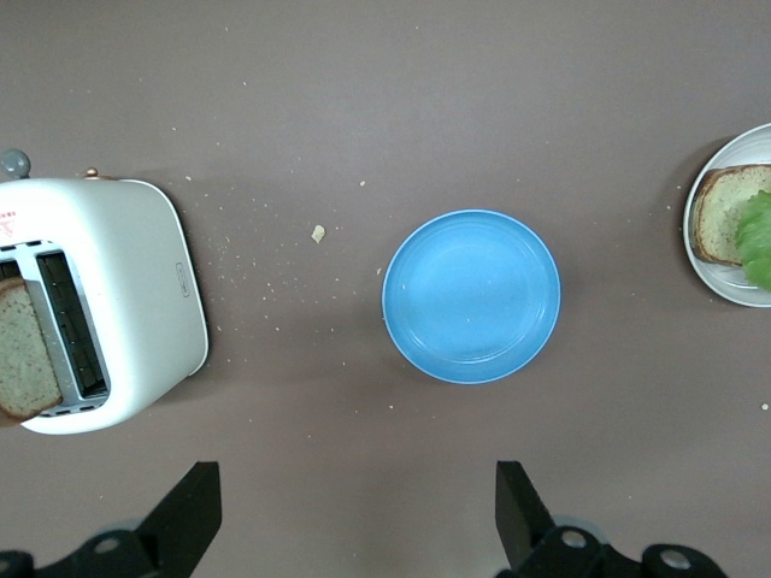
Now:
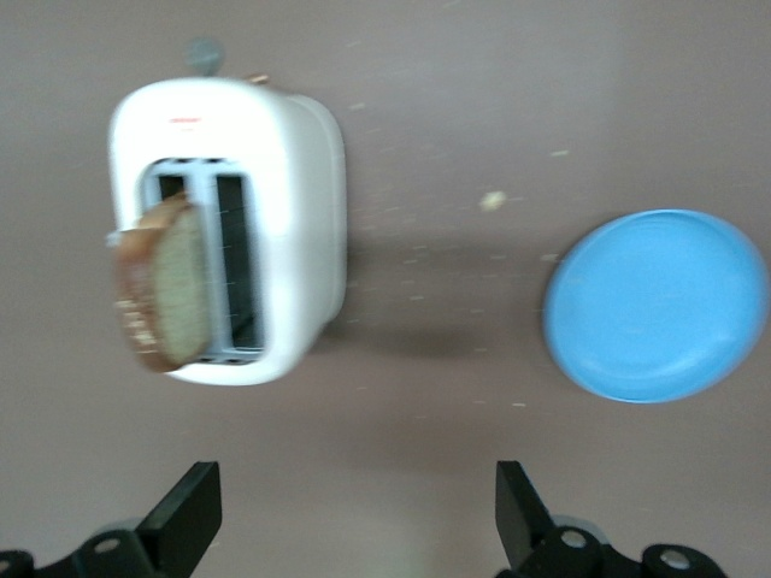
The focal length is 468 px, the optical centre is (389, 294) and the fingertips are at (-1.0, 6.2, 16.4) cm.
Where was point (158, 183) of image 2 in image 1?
out of view
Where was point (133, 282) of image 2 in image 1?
out of view
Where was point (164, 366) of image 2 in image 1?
[9, 419]
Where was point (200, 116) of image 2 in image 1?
[14, 210]
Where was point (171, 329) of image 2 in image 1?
[9, 387]
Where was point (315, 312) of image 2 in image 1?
[162, 356]
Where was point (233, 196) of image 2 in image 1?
[63, 269]
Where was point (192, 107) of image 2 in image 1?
[7, 205]
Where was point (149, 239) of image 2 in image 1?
out of view
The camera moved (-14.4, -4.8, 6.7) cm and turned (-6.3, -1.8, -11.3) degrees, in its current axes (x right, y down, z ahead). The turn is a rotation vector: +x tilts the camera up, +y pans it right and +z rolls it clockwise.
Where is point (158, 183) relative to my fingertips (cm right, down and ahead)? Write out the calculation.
In image 1: out of view, so can't triangulate
Depth: about 32.1 cm
Right of the camera: about -16.0 cm
Down from the camera: about -7.6 cm
Offset = (right, down, depth) - fingertips = (-16.0, -7.6, 32.1) - (-1.0, 6.2, 16.4) = (-15.0, -13.8, 15.7) cm
Would the fingertips close on that exact spot? no
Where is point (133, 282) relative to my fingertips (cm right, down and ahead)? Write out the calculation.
In image 1: out of view, so can't triangulate
Depth: about 26.3 cm
Right of the camera = (x - centre x) * depth / focal length = (133 - 389) * 26.3 / 468 = -14.4 cm
Down from the camera = (y - centre y) * depth / focal length = (282 - 294) * 26.3 / 468 = -0.7 cm
Offset = (right, down, depth) - fingertips = (-14.4, -0.7, 26.3) - (-1.0, 6.2, 16.4) = (-13.4, -6.9, 9.9) cm
Would the fingertips close on that exact spot? no
